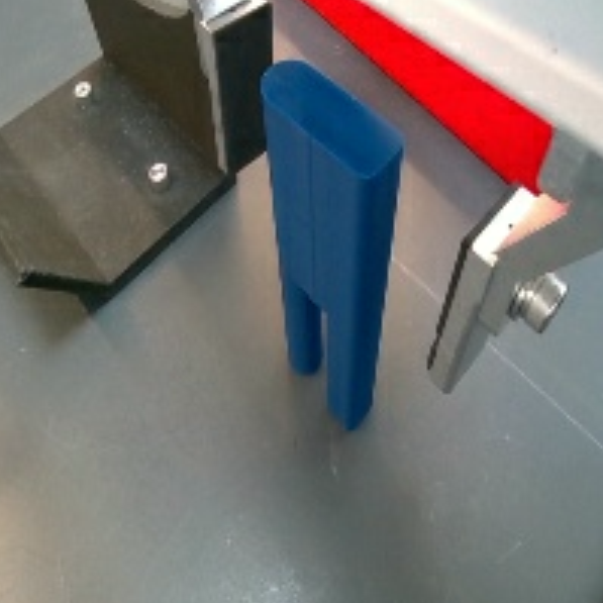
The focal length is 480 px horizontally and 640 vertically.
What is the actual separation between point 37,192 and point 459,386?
0.21m

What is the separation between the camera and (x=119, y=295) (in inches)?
8.74

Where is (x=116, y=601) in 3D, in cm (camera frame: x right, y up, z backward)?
(-6.5, -7.9, -16.2)

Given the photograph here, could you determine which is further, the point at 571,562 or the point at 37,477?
the point at 37,477

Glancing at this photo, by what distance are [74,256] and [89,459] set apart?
0.233 ft

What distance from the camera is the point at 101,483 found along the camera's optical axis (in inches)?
7.15

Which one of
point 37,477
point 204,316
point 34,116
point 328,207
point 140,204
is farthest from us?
point 34,116

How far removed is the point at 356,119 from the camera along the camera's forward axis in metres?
0.12

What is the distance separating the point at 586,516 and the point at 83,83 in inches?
11.56

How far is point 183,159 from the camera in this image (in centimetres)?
25.1

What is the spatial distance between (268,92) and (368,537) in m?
0.12

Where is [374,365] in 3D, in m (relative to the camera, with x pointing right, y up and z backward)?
(0.025, -0.017, -0.165)

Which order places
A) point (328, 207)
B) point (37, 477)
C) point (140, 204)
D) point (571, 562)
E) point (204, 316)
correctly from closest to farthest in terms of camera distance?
point (328, 207) → point (571, 562) → point (37, 477) → point (204, 316) → point (140, 204)

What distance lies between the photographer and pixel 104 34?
27.7 cm

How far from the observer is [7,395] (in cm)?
20.1

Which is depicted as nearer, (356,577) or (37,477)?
(356,577)

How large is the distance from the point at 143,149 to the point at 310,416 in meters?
0.14

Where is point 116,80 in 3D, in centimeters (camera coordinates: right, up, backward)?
(-10.8, 9.7, -28.3)

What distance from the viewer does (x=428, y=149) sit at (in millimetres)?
255

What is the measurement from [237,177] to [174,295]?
0.06m

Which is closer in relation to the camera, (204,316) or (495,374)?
(495,374)

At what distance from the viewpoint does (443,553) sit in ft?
0.54

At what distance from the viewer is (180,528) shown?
172 millimetres
